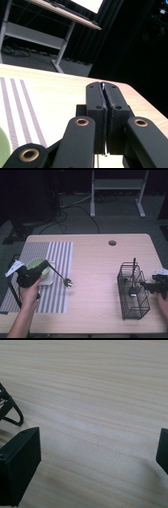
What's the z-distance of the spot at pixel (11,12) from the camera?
6.3 feet or so.

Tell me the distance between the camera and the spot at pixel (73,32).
Its depth is about 8.1 feet.

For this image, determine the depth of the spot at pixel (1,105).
It's 1.0 feet away.

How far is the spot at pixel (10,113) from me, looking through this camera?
It's about 1.0 feet away.

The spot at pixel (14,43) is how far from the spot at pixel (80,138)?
8.1 feet

